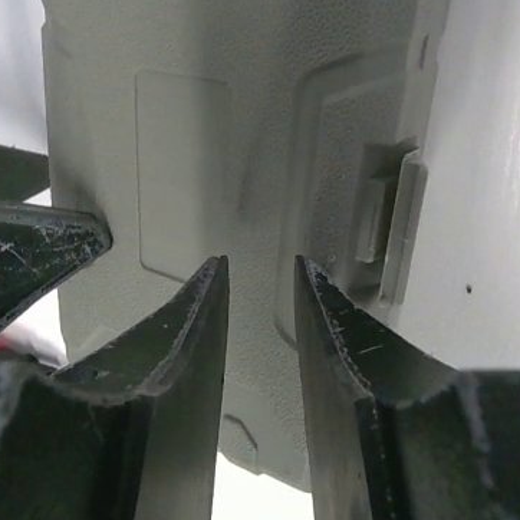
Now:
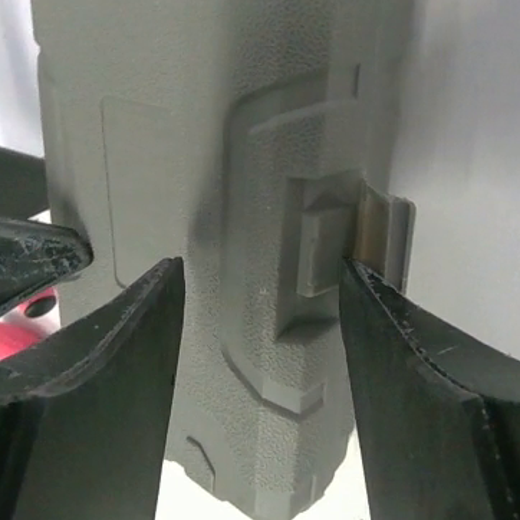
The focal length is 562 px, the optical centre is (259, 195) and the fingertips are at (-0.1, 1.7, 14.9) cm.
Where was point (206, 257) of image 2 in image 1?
[262, 231]
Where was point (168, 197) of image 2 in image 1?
[218, 173]
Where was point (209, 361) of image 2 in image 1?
[258, 335]
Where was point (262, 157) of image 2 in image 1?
[338, 126]
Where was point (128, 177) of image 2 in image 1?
[168, 154]
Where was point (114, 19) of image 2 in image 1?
out of view
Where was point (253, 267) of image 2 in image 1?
[320, 235]
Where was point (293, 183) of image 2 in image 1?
[368, 150]
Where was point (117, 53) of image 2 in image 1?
[162, 25]
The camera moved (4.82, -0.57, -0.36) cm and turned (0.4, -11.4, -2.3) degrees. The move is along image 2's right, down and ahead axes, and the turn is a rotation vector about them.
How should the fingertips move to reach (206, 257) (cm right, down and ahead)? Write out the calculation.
Same point in image 1: (262, 231)
Lens distortion: small
Corrected for the turn = (262, 231) rotated by (-0.4, 11.4, 2.3) degrees = (374, 238)
Disparity in x = 374 - 206 = 168 px
Pixels from centre = 374 - 259 = 115 px
Depth = (focal length * move right - pixels from centre * move ahead) / disparity = (562 * 4.82 - 115 * (-0.36)) / 168 = (2708.84 - (-41.4)) / 168 = 2750.24 / 168 = 16.4 cm
Right of the camera = (x - centre x) * depth / focal length = (206 - 259) * 16.4 / 562 = -1.5 cm
Down from the camera = (y - centre y) * depth / focal length = (257 - 195) * 16.4 / 562 = 1.8 cm
Offset = (right, down, depth) - fingertips = (-1.5, 1.8, 16.4) - (-0.1, 1.7, 14.9) = (-1.4, 0.1, 1.5) cm
Between the fingers? maybe
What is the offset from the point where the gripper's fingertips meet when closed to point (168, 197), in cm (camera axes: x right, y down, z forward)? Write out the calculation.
Same point in image 1: (218, 173)
Lens distortion: small
Corrected for the turn = (218, 173) rotated by (-0.4, 11.4, 2.3) degrees = (331, 177)
Disparity in x = 331 - 168 = 163 px
Pixels from centre = 331 - 259 = 72 px
Depth = (focal length * move right - pixels from centre * move ahead) / disparity = (562 * 4.82 - 72 * (-0.36)) / 163 = (2708.84 - (-25.92)) / 163 = 2734.76 / 163 = 16.8 cm
Right of the camera = (x - centre x) * depth / focal length = (168 - 259) * 16.8 / 562 = -2.7 cm
Down from the camera = (y - centre y) * depth / focal length = (197 - 195) * 16.8 / 562 = 0.1 cm
Offset = (right, down, depth) - fingertips = (-2.7, 0.1, 16.8) - (-0.1, 1.7, 14.9) = (-2.6, -1.6, 1.9) cm
Between the fingers? no
